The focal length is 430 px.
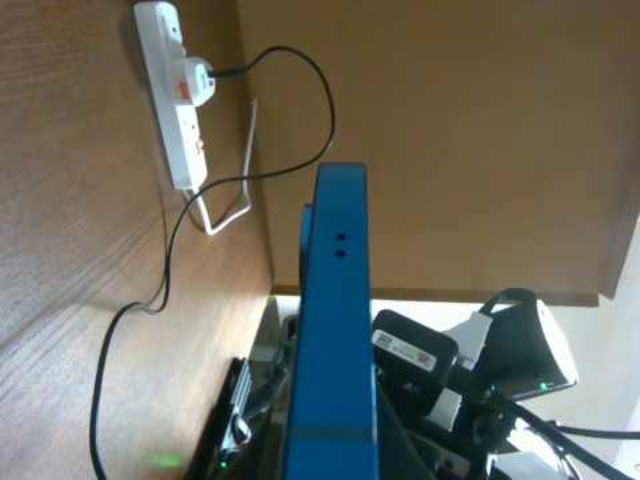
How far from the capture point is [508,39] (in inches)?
29.66

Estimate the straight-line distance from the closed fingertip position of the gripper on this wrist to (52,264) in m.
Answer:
0.319

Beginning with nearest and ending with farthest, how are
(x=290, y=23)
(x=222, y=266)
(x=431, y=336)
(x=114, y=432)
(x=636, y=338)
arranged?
1. (x=431, y=336)
2. (x=114, y=432)
3. (x=222, y=266)
4. (x=290, y=23)
5. (x=636, y=338)

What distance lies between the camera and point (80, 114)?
0.372m

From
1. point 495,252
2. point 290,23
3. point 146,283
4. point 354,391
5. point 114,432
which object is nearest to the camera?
point 354,391

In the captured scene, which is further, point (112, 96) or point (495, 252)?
point (495, 252)

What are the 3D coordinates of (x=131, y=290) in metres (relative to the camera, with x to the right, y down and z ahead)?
(-0.189, 0.050, 0.444)

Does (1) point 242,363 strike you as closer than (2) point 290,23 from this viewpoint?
Yes

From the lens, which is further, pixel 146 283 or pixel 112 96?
pixel 146 283

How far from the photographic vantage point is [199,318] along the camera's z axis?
2.000 ft

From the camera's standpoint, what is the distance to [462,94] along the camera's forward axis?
80.4 cm

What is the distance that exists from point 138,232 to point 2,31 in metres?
0.209

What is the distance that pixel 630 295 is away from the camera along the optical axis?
2.402m

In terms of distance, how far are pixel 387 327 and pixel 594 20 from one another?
802 mm

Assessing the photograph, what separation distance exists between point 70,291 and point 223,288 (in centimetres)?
36.0

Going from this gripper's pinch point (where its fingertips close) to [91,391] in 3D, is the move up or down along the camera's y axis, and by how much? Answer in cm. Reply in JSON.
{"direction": "down", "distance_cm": 9.6}

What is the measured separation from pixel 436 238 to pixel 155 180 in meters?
0.633

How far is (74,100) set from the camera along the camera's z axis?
14.30 inches

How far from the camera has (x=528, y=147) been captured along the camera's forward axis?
82.8cm

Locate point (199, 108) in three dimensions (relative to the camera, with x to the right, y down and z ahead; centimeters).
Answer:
(-17.0, -18.6, 62.3)

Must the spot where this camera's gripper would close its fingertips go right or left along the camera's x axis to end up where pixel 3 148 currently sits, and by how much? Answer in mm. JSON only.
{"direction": "left", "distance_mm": 213}

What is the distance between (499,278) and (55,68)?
2.951ft

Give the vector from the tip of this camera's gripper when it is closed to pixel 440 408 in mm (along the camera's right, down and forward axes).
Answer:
(55, 49, 114)

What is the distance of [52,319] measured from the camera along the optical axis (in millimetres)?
334

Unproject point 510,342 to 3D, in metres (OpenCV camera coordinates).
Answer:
(0.120, 0.065, 0.267)

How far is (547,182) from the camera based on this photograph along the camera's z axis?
852mm

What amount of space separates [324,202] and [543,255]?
0.947 m
